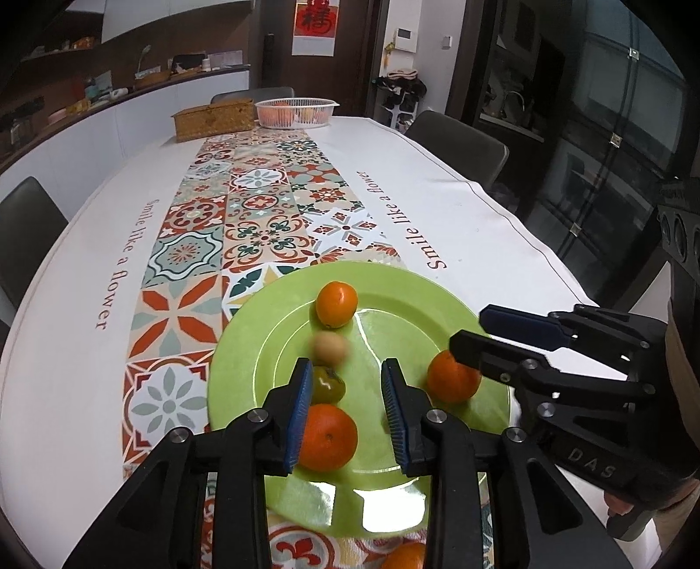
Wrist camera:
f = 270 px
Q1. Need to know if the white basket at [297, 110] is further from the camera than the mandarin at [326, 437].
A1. Yep.

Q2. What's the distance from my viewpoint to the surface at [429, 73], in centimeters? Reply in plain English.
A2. In this image, the depth of the surface at [429, 73] is roughly 138.8 cm.

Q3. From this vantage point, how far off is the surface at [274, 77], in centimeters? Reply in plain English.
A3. Relative to the camera, the surface at [274, 77] sits at a depth of 150.0 cm.

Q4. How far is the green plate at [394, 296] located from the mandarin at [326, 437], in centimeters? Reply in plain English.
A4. The actual distance between the green plate at [394, 296] and the mandarin at [326, 437] is close to 14.0 cm.

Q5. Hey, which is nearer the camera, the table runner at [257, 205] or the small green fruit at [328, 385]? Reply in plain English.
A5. In the comparison between the table runner at [257, 205] and the small green fruit at [328, 385], the closer to the camera is the small green fruit.

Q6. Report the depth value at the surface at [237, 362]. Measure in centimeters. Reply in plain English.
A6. Seen from the camera, the surface at [237, 362] lies at a depth of 17.3 cm.

